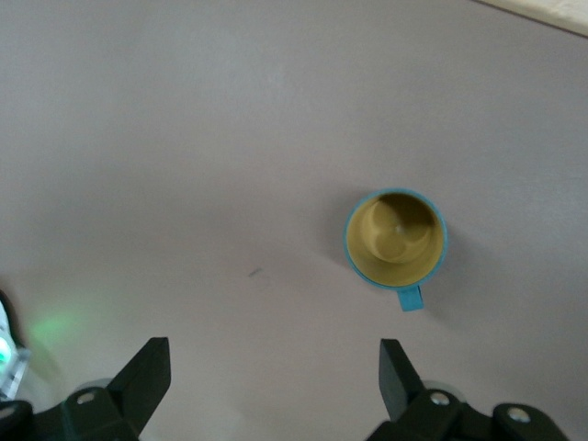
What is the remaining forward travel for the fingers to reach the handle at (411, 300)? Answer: About 130 mm along the axis.
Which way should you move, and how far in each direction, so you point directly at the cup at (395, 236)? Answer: Needs 115 mm right and 30 mm up to point at the cup at (395, 236).
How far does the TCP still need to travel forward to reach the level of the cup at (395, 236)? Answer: The cup at (395, 236): 218 mm.
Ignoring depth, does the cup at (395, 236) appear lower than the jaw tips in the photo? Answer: No.
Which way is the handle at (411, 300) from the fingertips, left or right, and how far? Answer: Looks like 105 mm right.
